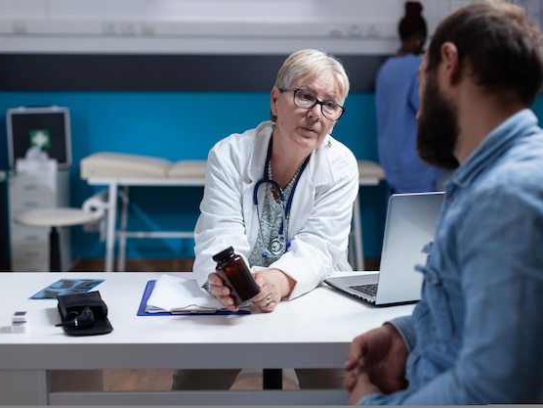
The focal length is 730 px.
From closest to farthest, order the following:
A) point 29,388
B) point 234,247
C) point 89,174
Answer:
point 29,388 < point 234,247 < point 89,174

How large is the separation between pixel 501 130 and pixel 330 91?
1.04 m

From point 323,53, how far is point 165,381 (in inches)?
64.4

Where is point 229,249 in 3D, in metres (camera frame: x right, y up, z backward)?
(-0.09, -0.09, -1.49)

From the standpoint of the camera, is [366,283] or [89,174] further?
[89,174]

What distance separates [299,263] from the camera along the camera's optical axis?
5.82ft

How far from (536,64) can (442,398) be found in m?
0.48

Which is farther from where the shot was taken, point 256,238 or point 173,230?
point 173,230

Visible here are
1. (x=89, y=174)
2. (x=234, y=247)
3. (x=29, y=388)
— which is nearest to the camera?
(x=29, y=388)

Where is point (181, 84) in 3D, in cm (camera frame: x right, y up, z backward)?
(-59, 78, -477)

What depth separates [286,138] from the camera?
2019mm

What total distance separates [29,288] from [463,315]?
1.17 metres

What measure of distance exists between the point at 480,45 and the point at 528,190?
0.23 meters

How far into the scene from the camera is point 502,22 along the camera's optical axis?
3.33ft

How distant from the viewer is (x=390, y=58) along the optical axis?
4.62m

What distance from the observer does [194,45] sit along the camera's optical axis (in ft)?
15.7

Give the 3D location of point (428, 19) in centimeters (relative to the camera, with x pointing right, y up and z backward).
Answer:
(104, 122, -483)

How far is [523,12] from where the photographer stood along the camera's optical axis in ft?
3.50

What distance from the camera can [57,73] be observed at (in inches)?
186

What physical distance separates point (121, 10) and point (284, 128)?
10.0ft

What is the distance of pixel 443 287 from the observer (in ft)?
3.52

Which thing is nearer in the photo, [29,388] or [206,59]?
[29,388]

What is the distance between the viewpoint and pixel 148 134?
4806mm
